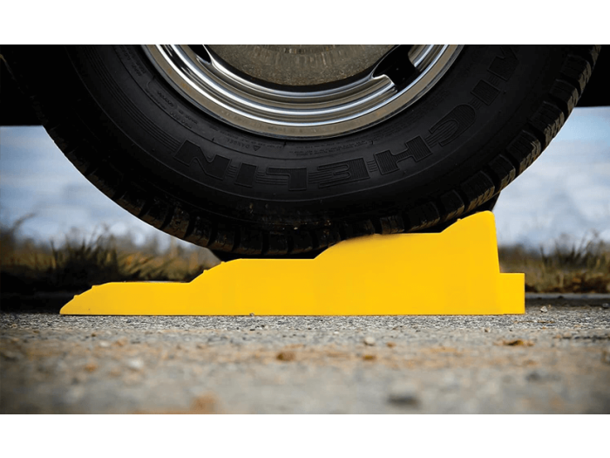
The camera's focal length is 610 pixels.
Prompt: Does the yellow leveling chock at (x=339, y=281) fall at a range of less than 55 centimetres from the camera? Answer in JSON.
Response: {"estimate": false}

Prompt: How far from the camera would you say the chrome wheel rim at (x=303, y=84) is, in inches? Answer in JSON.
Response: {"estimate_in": 29.0}

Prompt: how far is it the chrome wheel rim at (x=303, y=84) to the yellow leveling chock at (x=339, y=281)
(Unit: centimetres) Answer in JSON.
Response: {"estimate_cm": 24.0}

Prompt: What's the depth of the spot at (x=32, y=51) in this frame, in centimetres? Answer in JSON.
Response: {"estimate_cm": 65.3}

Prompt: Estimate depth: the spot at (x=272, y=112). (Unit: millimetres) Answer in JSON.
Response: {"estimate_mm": 718}

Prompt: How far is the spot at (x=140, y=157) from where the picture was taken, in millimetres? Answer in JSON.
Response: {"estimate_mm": 662}

